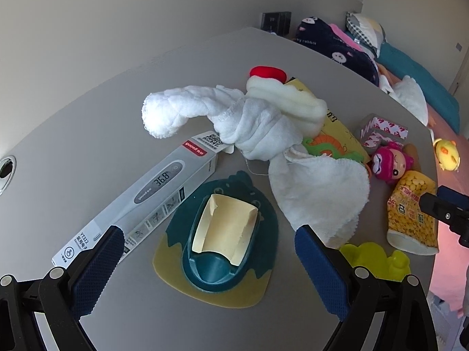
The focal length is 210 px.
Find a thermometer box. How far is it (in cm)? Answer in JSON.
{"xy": [148, 196], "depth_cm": 13.0}
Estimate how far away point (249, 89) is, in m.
0.18
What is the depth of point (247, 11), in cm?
37.4
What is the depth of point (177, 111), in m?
0.14
